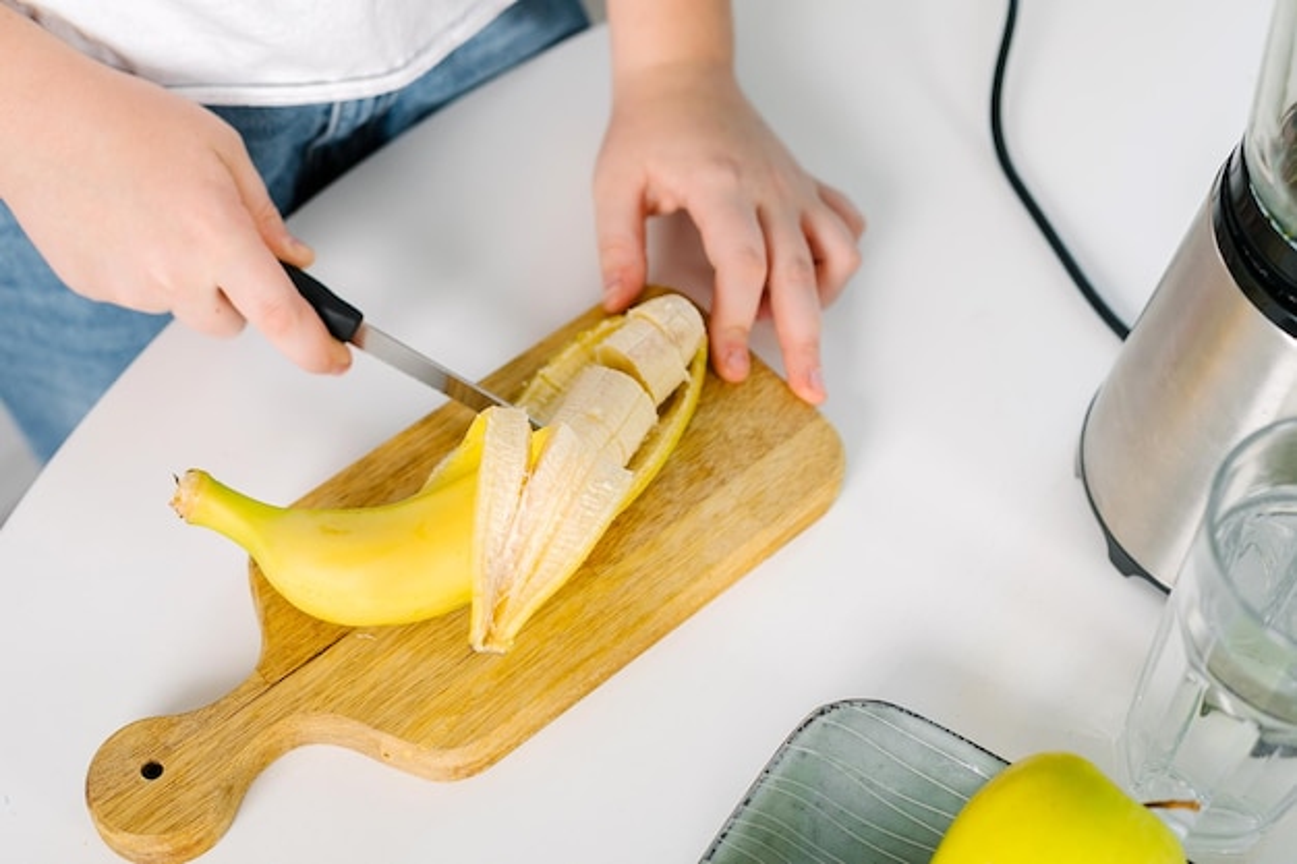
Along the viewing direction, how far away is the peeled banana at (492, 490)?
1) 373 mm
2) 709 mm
2
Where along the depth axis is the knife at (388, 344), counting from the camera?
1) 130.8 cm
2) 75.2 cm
2
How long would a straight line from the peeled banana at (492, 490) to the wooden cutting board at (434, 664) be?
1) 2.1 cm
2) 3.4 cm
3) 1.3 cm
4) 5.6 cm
4
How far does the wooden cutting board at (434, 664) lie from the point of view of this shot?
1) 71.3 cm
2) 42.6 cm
1
